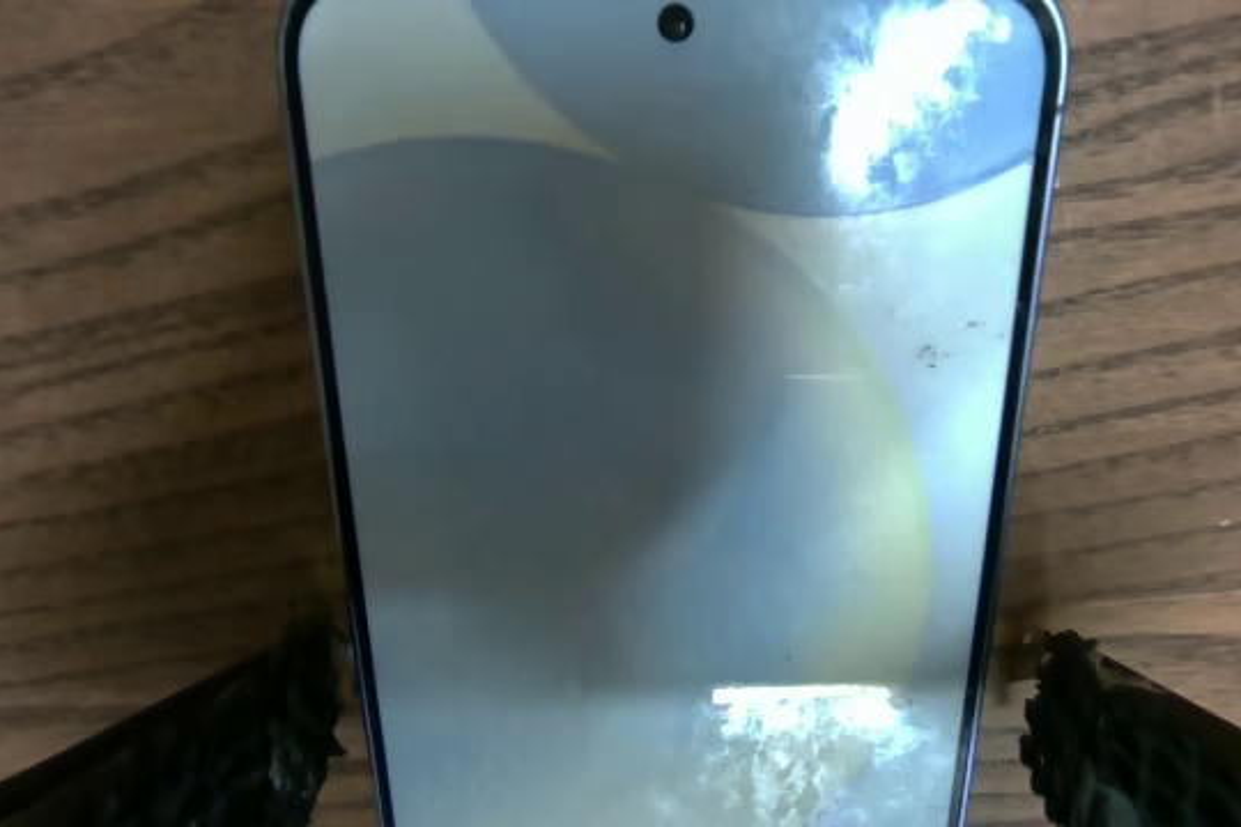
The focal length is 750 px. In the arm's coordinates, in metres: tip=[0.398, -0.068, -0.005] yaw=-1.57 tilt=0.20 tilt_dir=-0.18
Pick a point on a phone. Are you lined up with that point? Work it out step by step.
Phone: pixel (674, 217)
Where the gripper would land: (686, 679)
Offset right in the image ≈ -0.002 m
Offset up in the image ≈ 0.057 m
Image right, in the arm's axes = (cos(yaw), sin(yaw)) = (cos(-1.57), sin(-1.57)) = (0.001, -1.000)
Image up, in the arm's axes = (-sin(yaw), cos(yaw)) = (1.000, 0.001)
Move = offset right × image right + offset up × image up = -0.002 × (0.001, -1.000) + 0.057 × (1.000, 0.001) = (0.057, 0.002) m
New position = tip + move = (0.398, -0.068) + (0.057, 0.002) = (0.455, -0.066) m
Distance to move = √(0.057² + 0.002²) = 0.057 m
Lined up (within 0.02 m)? 0.057 ≥ 0.02, so no
